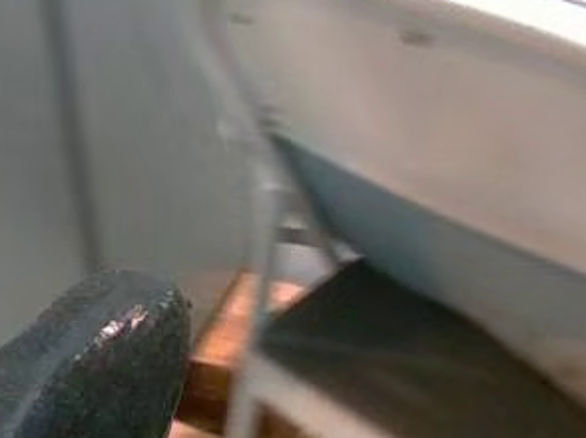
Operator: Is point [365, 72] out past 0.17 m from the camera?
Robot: Yes
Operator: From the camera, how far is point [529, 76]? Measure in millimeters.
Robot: Close to 338 mm.
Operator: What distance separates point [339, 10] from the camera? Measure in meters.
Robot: 0.394 m from the camera.
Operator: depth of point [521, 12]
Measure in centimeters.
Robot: That's 31.9 cm.
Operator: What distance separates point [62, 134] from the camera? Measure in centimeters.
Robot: The depth is 64.1 cm.
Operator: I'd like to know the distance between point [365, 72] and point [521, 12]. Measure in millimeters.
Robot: approx 117 mm
